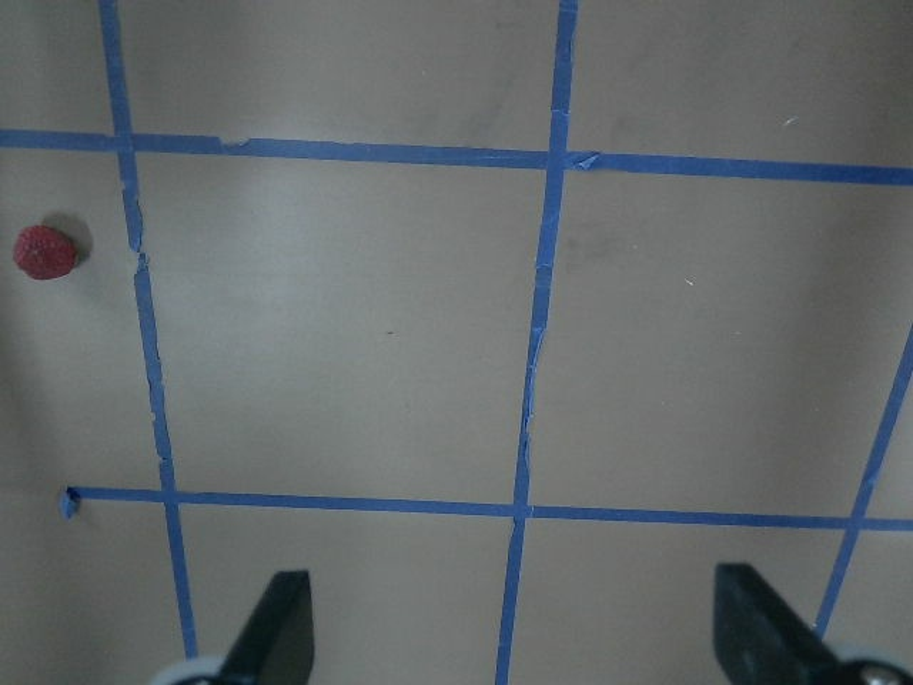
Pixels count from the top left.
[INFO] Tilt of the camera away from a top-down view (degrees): 22
